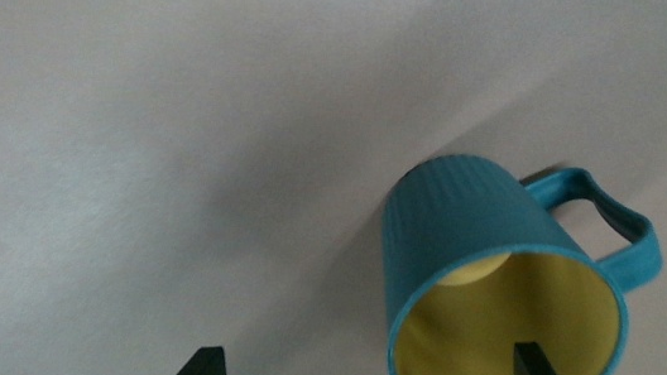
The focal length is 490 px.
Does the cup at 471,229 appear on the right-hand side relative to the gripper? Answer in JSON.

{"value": true}

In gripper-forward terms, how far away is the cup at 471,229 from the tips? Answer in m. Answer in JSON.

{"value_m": 0.016}

